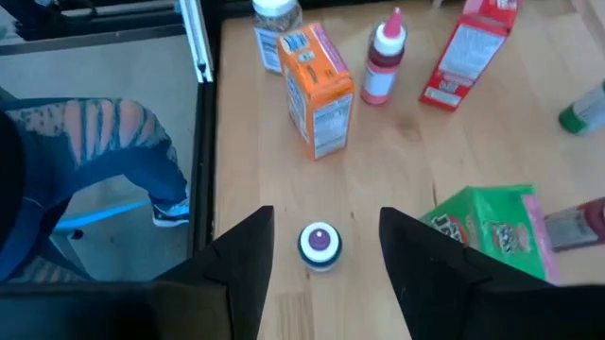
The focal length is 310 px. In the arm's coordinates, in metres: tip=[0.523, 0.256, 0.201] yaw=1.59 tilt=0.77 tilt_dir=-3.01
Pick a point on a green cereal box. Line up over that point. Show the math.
Green cereal box: pixel (492, 235)
Going straight down, the gripper lands at: (334, 261)
Gap right in the image ≈ 0.096 m
Gap up in the image ≈ 0.010 m
Image right, in the arm's axes = (cos(yaw), sin(yaw)) = (cos(1.59), sin(1.59)) = (-0.019, 1.000)
Image up, in the arm's axes = (-sin(yaw), cos(yaw)) = (-1.000, -0.019)
Move = gap right × image right + gap up × image up = 0.096 × (-0.019, 1.000) + 0.010 × (-1.000, -0.019) = (-0.012, 0.096) m
Goal = tip + move = (0.523, 0.256) + (-0.012, 0.096) = (0.511, 0.352) m
Distance to move = √((-0.012)² + 0.096²) = 0.097 m
Already lined up (within 0.02 m)? 0.097 ≥ 0.02, so no
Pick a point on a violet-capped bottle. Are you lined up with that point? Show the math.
Violet-capped bottle: pixel (319, 243)
Going straight down, the gripper lands at: (334, 261)
Gap right in the image ≈ -0.009 m
Gap up in the image ≈ 0.010 m
Image right, in the arm's axes = (cos(yaw), sin(yaw)) = (cos(1.59), sin(1.59)) = (-0.019, 1.000)
Image up, in the arm's axes = (-sin(yaw), cos(yaw)) = (-1.000, -0.019)
Move = gap right × image right + gap up × image up = -0.009 × (-0.019, 1.000) + 0.010 × (-1.000, -0.019) = (-0.010, -0.009) m
Goal = tip + move = (0.523, 0.256) + (-0.010, -0.009) = (0.513, 0.247) m
Distance to move = √((-0.010)² + (-0.009)²) = 0.013 m
Lined up (within 0.02 m)? 0.013 < 0.02, so yes
